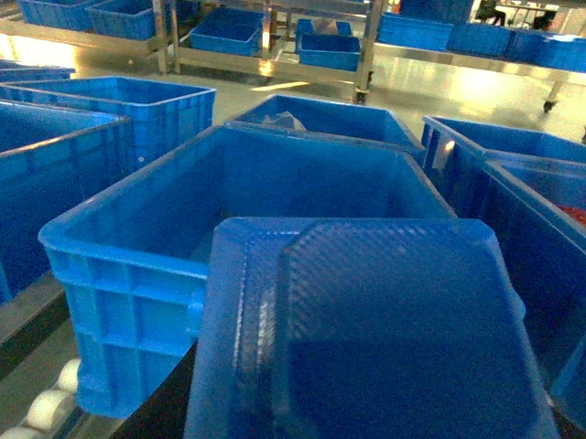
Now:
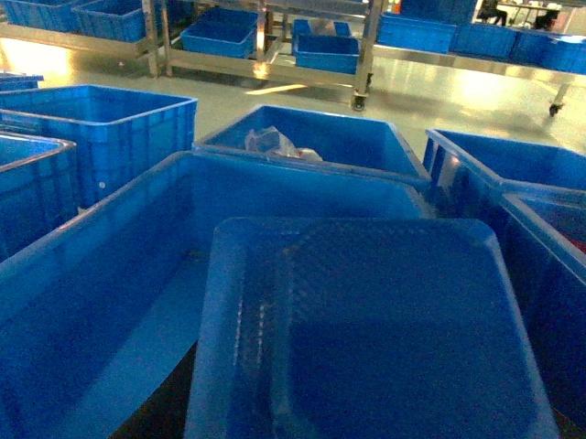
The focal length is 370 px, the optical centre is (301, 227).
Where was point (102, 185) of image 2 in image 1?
[140, 159]
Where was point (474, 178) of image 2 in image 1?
[462, 152]
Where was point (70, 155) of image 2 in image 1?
[125, 127]
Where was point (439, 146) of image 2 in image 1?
[434, 130]
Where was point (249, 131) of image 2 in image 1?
[264, 116]
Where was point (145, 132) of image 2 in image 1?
[175, 115]
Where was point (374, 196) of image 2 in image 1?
[377, 162]
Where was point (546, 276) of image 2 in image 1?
[515, 218]
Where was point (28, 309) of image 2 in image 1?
[132, 218]
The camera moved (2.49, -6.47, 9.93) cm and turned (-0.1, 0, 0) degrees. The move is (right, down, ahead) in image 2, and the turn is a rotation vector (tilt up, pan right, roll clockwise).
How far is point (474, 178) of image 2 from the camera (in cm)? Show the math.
Match in image 1: (462, 152)
Lens distortion: small
With the camera's turn undone = (462, 152) rotated by (0.1, 0, 0) degrees = (462, 151)
Disparity in y = 151 - 178 = -27 px
Pixels from centre = 151 - 227 = -76 px
Depth = (focal length · move down - pixels from centre · move ahead) / disparity = (370 · (-6.47) - (-76) · 9.93) / (-27) = (-2393.9 - (-754.68)) / (-27) = -1639.22 / (-27) = 60.7 cm
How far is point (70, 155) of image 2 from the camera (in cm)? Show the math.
Match in image 1: (125, 127)
Lens distortion: small
With the camera's turn undone = (125, 127) rotated by (0.1, 0, 0) degrees = (125, 126)
Disparity in x = 125 - 70 = 55 px
Pixels from centre = 125 - 301 = -176 px
Depth = (focal length · move right - pixels from centre · move ahead) / disparity = (370 · 2.49 - (-176) · 9.93) / 55 = (921.3 - (-1747.68)) / 55 = 2668.98 / 55 = 48.5 cm
